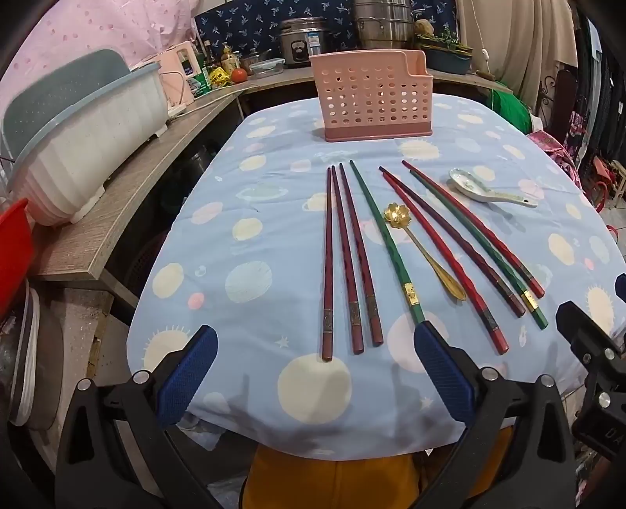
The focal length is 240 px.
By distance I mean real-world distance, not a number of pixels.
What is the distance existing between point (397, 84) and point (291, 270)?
30.5 cm

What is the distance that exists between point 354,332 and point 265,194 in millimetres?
204

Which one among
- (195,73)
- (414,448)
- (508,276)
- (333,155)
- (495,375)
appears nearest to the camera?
(495,375)

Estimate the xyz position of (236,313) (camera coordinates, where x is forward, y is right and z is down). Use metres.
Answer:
(0.196, -0.067, 0.051)

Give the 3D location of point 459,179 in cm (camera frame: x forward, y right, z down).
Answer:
(24.8, 18.1, -9.2)

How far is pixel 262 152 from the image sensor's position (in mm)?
377

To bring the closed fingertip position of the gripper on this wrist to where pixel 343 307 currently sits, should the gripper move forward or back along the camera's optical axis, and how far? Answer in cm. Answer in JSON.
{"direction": "forward", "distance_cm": 5.4}

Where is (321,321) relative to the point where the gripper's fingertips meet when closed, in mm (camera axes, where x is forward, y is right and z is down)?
(50, 6, 17)

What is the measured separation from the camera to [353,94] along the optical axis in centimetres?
29.6

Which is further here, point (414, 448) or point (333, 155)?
point (333, 155)

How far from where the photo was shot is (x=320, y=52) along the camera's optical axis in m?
0.797

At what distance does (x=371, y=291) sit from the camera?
186 mm

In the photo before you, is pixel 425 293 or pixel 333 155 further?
pixel 333 155

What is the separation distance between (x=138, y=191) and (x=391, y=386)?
362 mm

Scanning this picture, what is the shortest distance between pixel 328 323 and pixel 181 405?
125 mm

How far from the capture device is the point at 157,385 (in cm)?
6.2

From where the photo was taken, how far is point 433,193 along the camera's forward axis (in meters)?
0.247

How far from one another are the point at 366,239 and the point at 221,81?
3.531ft

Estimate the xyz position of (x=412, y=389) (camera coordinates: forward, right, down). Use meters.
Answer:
(0.135, 0.067, 0.092)

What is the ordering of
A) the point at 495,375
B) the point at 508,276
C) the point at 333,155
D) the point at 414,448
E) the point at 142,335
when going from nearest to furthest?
the point at 495,375 < the point at 414,448 < the point at 508,276 < the point at 142,335 < the point at 333,155

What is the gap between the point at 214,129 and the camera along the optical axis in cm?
67.3

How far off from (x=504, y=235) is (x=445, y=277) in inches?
3.89

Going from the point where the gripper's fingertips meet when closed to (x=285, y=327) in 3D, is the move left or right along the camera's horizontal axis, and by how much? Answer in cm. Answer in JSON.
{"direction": "left", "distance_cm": 2.2}

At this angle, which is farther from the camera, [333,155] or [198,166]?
[198,166]

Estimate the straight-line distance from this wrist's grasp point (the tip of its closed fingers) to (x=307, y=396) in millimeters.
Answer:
66

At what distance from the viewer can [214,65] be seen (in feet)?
2.682

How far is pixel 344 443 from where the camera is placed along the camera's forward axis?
12.6cm
